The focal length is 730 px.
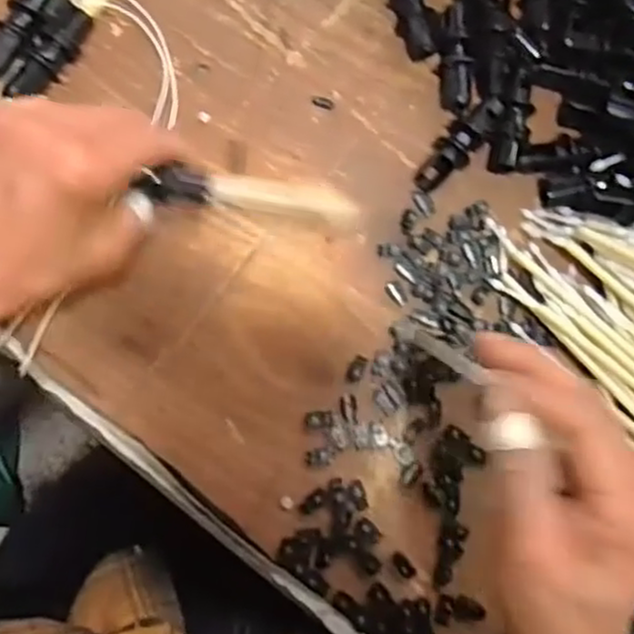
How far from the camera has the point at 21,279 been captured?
0.298m

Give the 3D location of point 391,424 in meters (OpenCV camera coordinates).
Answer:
(0.044, 0.061, 0.427)

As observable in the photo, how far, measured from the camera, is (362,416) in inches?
16.80

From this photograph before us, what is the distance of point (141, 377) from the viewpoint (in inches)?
16.32

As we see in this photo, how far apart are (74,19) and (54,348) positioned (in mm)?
190

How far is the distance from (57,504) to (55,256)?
318mm

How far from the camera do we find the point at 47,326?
408mm

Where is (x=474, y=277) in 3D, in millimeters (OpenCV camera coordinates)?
(96, -24, 439)

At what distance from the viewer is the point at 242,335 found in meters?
0.427

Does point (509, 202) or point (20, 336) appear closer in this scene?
point (20, 336)

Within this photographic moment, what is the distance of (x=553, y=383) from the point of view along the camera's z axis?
0.273 m

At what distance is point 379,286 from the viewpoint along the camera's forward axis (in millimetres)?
434

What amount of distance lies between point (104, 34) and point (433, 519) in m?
0.344

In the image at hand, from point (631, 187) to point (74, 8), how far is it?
345 mm

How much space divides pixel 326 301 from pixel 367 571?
0.152m

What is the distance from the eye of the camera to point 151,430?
0.413 meters

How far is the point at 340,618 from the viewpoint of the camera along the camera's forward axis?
0.410 meters

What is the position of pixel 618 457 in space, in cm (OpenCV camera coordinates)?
(10.9, 5.1, 26.4)

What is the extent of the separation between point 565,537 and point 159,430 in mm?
232
